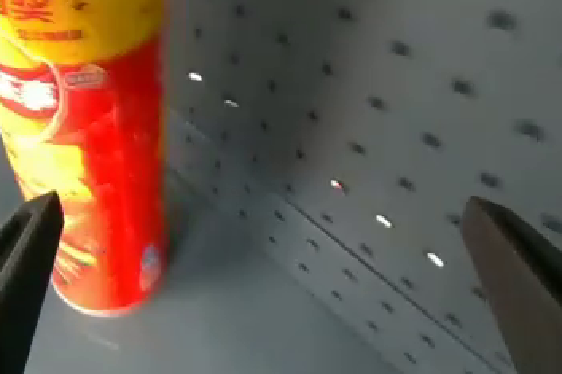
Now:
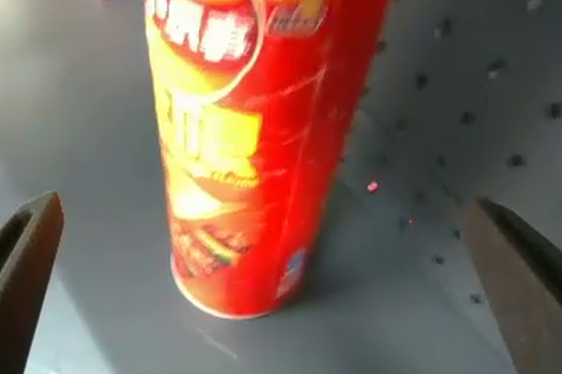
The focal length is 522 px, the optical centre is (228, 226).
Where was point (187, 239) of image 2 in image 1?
hidden
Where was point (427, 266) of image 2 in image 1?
[265, 246]
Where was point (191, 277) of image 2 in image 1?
[65, 284]
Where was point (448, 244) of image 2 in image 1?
[275, 225]
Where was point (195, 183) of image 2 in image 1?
hidden
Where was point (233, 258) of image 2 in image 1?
[93, 261]
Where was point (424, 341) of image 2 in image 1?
[271, 307]
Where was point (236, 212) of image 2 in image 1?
[85, 221]
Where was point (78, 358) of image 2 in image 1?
out of view
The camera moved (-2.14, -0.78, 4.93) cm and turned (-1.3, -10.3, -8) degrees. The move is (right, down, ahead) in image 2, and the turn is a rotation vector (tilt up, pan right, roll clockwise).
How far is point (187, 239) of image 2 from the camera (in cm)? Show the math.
Same point in image 1: hidden, so can't triangulate
Depth by eye ≈ 20.9 cm
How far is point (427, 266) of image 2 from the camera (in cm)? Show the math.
Same point in image 1: (265, 246)
Lens distortion: small
Corrected for the turn = (265, 246) rotated by (1.3, 10.3, 8) degrees = (359, 246)
Disparity in x = 359 − 427 = -68 px
Pixels from centre = 359 − 228 = 131 px
Depth = (focal length × move right − pixels from centre × move ahead) ÷ disparity = (522 × (-2.14) − 131 × 4.93) ÷ (-68) = (-1117.08 − 645.83) ÷ (-68) = -1762.91 ÷ (-68) = 25.9 cm
